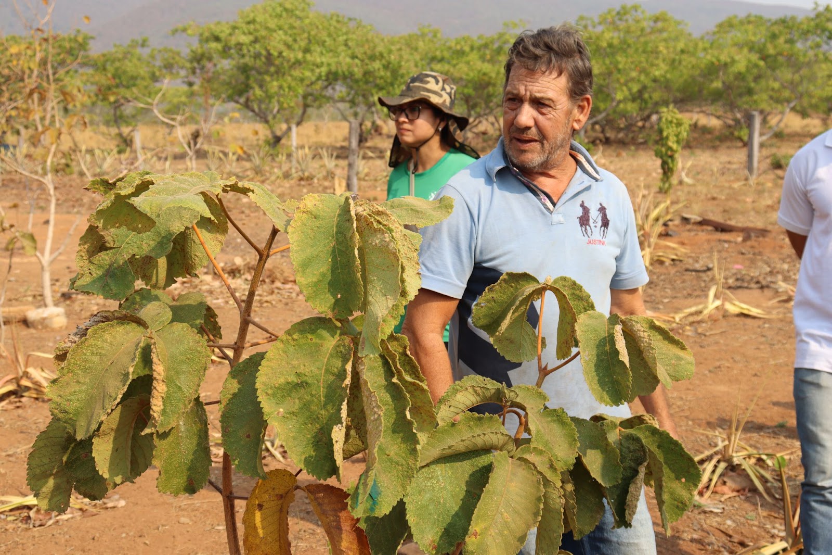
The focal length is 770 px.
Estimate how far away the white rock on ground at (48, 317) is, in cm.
621.9
